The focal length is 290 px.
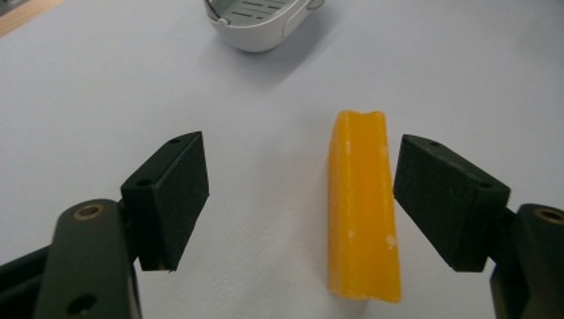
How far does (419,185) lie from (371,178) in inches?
2.70

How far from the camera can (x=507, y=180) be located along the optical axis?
22.8 cm

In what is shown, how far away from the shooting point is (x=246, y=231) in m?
0.215

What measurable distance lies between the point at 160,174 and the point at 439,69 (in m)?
0.279

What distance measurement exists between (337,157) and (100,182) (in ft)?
0.625

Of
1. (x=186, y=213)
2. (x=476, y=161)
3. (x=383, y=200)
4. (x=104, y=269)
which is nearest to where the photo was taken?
(x=104, y=269)

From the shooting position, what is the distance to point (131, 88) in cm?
27.0

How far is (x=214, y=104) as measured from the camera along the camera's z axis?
26.0cm

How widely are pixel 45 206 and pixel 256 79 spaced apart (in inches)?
7.95

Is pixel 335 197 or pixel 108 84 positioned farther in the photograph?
pixel 108 84

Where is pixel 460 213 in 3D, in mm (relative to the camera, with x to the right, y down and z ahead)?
(48, 14, 77)

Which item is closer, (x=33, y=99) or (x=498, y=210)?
(x=498, y=210)

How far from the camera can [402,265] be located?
204 millimetres

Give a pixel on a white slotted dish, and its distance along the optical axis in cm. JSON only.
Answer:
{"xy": [260, 25], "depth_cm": 23.4}

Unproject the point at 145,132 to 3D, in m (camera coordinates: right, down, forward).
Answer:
(-0.119, -0.024, 0.251)

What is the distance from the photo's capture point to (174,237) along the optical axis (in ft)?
0.264

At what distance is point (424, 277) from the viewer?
201 mm

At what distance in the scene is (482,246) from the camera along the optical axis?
0.077m

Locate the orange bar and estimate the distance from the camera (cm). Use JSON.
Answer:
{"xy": [362, 205], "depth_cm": 15.7}
